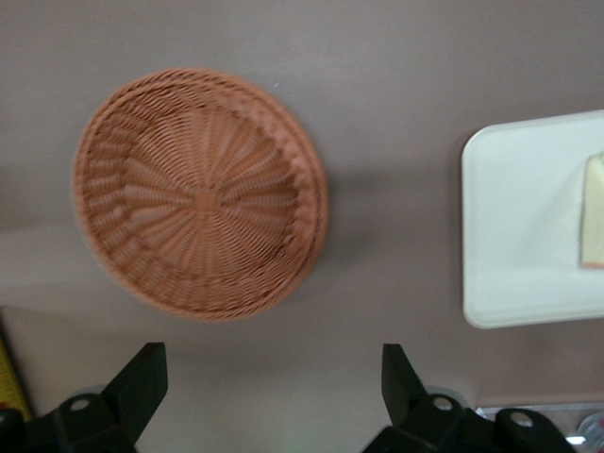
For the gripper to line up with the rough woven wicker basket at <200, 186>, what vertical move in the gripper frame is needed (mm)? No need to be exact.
up by 59 mm
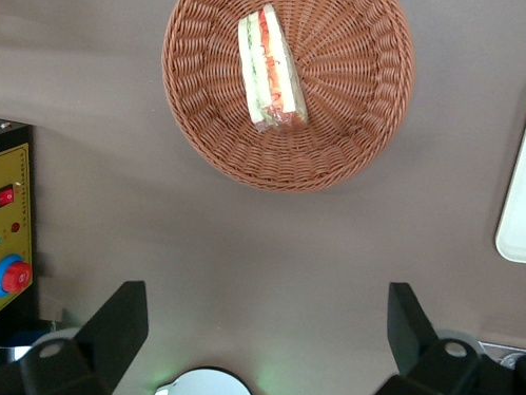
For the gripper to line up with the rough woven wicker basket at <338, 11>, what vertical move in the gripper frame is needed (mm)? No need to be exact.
up by 169 mm
